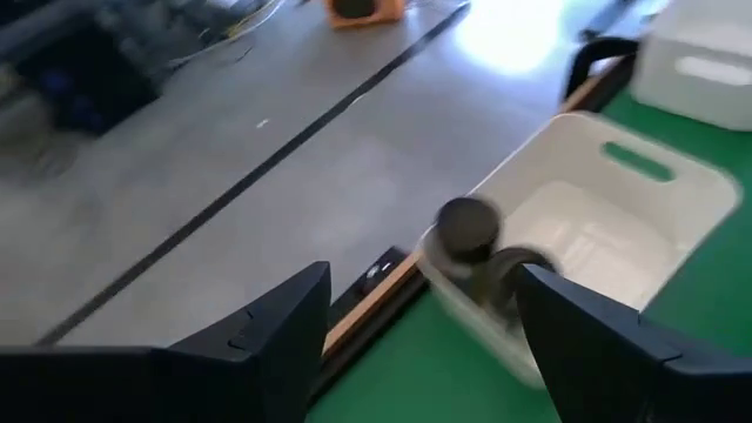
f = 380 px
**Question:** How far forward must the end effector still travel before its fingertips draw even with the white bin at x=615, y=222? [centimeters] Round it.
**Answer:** 22 centimeters

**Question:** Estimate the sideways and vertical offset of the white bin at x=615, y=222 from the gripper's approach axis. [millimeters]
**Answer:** 202 millimeters to the right / 67 millimeters down

